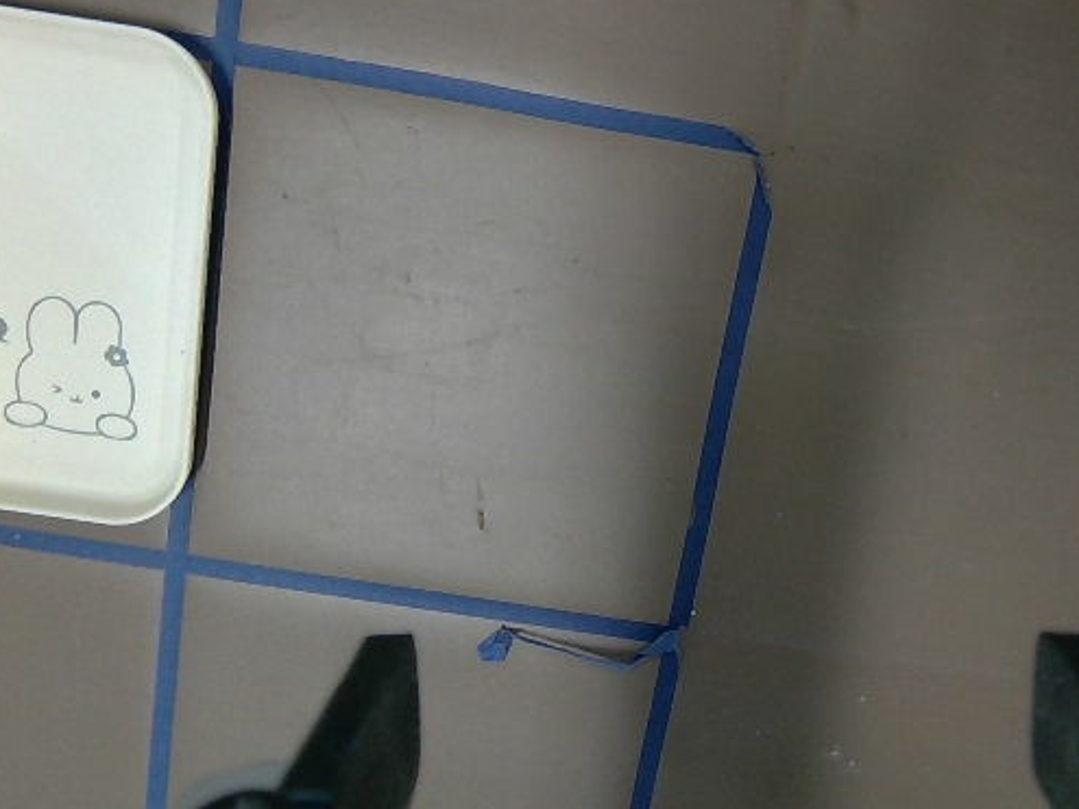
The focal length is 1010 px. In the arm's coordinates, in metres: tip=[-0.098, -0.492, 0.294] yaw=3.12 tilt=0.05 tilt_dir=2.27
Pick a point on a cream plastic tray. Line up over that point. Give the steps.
Cream plastic tray: pixel (81, 116)
Going straight down, the gripper lands at: (667, 316)
Gap right in the picture: about -0.252 m
Gap up in the picture: about 0.097 m
Picture right, in the arm's axes = (cos(yaw), sin(yaw)) = (cos(3.12), sin(3.12)) = (-1.000, 0.022)
Picture up, in the arm's axes = (-sin(yaw), cos(yaw)) = (-0.022, -1.000)
Move = gap right * picture right + gap up * picture up = -0.252 * (-1.000, 0.022) + 0.097 * (-0.022, -1.000) = (0.250, -0.103) m
Target = tip + move = (-0.098, -0.492) + (0.250, -0.103) = (0.152, -0.595) m
Distance to move = sqrt(0.250^2 + (-0.103)^2) = 0.270 m
Lined up before the move (within 0.02 m)? 0.270 >= 0.02, so no
